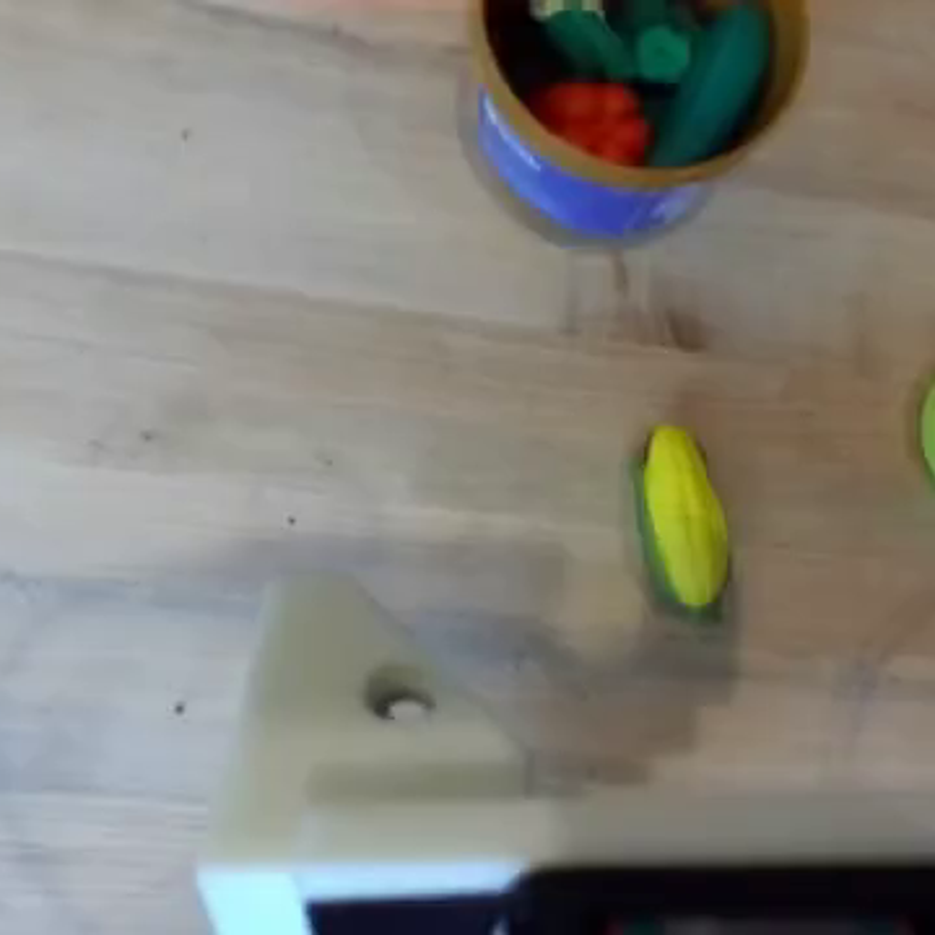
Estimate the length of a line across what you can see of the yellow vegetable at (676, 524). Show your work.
Physical span ≈ 4.1 cm
Opposite edges: (636, 530), (726, 517)
Span in the image = √((726 - 636)² + (530 - 517)²) = 91 px
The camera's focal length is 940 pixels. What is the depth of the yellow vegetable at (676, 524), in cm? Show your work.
Depth = focal length × physical span / span in the image = 940 × 4.1 / 91 = 42.4 cm
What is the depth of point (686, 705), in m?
0.436
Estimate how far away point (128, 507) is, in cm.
40.5
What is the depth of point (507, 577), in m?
0.431
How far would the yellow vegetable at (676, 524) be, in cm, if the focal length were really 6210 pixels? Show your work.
Depth = focal length × physical span / span in the image = 6210 × 4.1 / 91 = 279.8 cm
